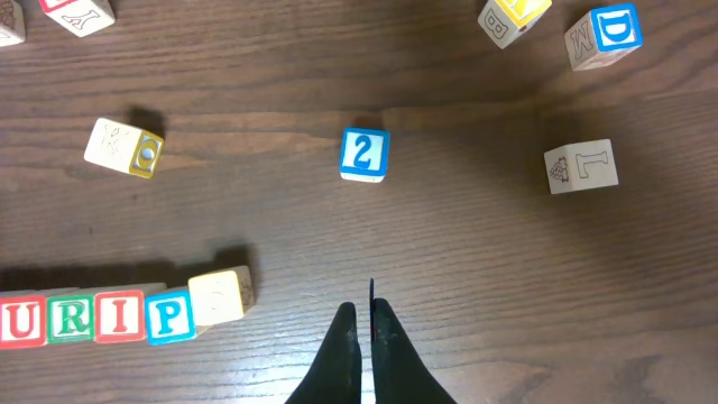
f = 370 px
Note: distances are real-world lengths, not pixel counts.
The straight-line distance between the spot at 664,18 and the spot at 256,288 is 36.2 cm.
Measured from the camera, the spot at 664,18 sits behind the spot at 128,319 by 5.0 cm.
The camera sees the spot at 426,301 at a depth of 25.5 cm.
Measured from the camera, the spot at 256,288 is 25.5 cm away.
